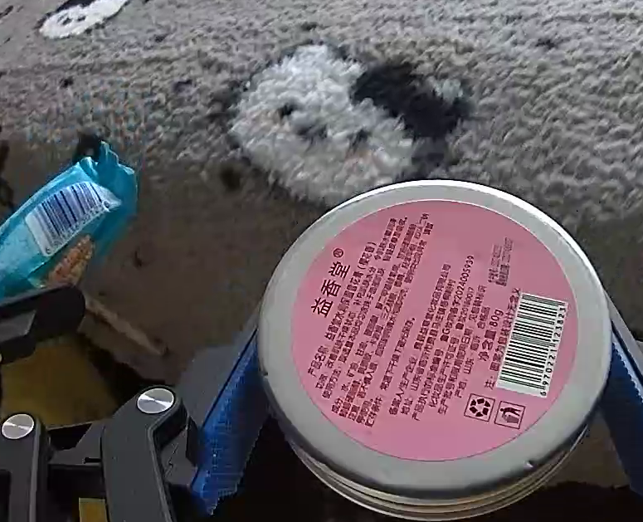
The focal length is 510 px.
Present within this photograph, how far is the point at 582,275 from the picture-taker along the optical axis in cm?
8.5

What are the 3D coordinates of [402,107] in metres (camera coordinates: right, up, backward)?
(0.029, 0.056, -0.178)

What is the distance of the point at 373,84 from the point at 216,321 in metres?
0.127

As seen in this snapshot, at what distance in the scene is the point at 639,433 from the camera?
0.072 m

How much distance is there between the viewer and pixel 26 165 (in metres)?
0.263

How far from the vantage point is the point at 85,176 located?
16.8cm

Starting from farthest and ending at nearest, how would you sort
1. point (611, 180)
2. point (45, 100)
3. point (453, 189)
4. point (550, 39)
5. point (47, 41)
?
point (47, 41) > point (45, 100) > point (550, 39) > point (611, 180) > point (453, 189)

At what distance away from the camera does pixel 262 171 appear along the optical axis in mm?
191

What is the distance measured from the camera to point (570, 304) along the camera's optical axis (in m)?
0.083

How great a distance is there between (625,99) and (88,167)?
19.5 cm

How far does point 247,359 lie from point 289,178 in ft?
0.335

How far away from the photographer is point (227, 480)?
0.084 m

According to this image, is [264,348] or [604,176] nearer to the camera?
[264,348]

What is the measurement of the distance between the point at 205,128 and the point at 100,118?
2.92 inches

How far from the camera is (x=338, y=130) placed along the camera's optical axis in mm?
183

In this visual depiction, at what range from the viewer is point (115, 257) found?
243mm

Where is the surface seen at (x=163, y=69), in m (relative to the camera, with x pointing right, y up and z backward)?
(-0.083, 0.092, -0.238)

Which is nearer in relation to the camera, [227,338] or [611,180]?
[611,180]

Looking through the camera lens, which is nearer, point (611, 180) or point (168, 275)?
point (611, 180)

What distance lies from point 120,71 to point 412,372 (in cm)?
24.3

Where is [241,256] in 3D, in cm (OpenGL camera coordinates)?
(-3.2, 0.1, -20.2)

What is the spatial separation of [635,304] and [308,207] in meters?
0.116

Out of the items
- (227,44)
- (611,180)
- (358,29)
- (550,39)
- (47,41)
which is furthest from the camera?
(47,41)
